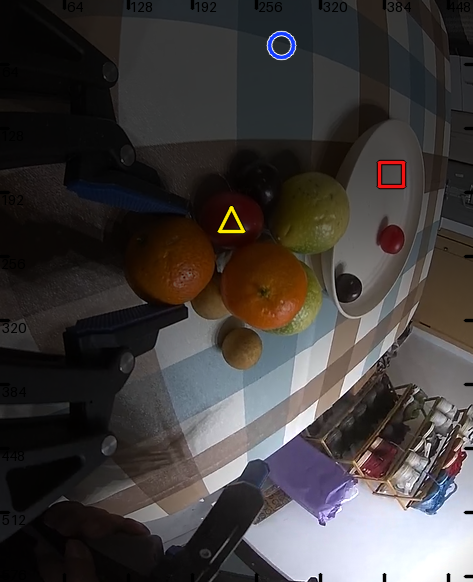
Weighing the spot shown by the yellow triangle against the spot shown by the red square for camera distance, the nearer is the spot shown by the yellow triangle.
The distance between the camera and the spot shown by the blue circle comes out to 124 mm.
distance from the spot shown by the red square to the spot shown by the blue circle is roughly 189 mm
